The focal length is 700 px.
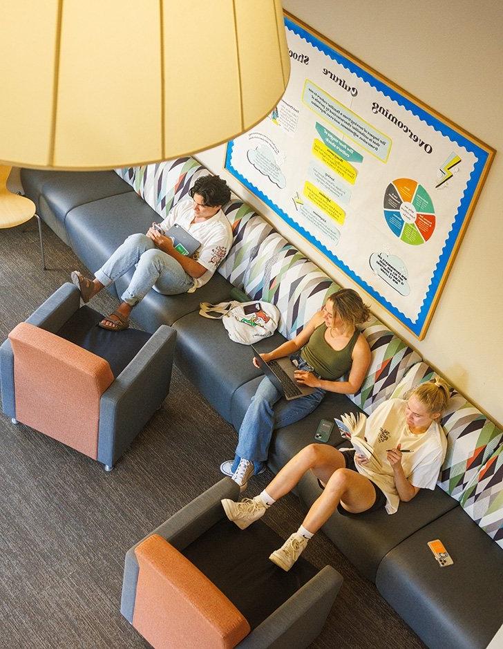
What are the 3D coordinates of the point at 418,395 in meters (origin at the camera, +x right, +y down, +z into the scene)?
(0.82, 0.35, 3.43)

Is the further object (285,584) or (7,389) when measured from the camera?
(7,389)

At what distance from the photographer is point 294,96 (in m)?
4.03

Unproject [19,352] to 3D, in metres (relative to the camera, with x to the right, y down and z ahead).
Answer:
(-1.16, 0.14, 3.51)

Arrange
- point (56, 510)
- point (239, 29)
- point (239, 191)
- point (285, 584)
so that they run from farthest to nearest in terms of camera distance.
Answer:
point (239, 191) > point (56, 510) > point (285, 584) > point (239, 29)

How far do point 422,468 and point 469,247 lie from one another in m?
1.10

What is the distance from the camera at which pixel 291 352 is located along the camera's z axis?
4.02m

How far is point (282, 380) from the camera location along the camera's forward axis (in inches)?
150

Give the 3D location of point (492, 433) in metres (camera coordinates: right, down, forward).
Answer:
(1.19, 0.53, 3.45)

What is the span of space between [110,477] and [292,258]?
167 cm

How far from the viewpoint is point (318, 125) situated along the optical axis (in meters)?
3.93

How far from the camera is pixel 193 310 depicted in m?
4.28

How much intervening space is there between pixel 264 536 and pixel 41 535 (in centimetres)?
114

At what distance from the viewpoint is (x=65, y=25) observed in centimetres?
58

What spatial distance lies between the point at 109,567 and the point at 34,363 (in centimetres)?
106

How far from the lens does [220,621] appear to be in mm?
2506

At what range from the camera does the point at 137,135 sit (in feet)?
2.07

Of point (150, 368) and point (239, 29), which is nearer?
point (239, 29)

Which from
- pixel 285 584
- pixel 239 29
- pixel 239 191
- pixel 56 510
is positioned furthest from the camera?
pixel 239 191

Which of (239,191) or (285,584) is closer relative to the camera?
(285,584)

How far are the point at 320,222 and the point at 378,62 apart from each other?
1007 millimetres

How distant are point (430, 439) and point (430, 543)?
49 centimetres

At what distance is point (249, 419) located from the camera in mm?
3672
